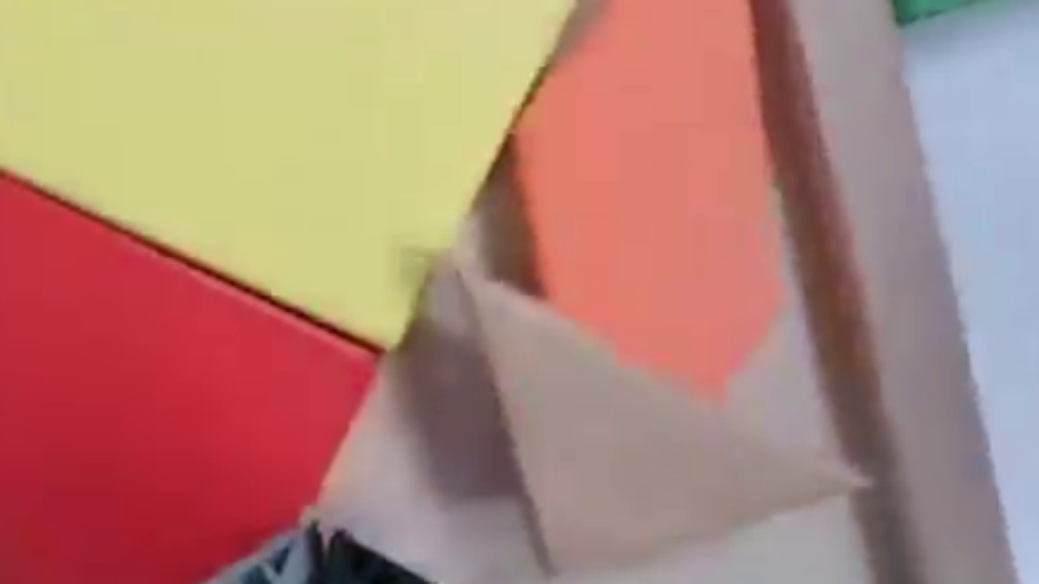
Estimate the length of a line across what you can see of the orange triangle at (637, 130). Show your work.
Actual size ≈ 2.6 cm
Opposite edges: (515, 145), (761, 115)
Apparent size = √((761 − 515)² + (145 − 115)²) = 248 px
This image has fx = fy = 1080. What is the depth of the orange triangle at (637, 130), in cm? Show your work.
Distance from the camera = focal length × actual size ÷ apparent size = 1080 × 2.6 ÷ 248 = 11.3 cm
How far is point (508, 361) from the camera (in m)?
0.113
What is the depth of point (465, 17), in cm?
10.6
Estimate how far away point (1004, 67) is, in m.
0.115
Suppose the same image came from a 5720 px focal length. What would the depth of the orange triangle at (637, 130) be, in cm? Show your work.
Distance from the camera = focal length × actual size ÷ apparent size = 5720 × 2.6 ÷ 248 = 60.0 cm
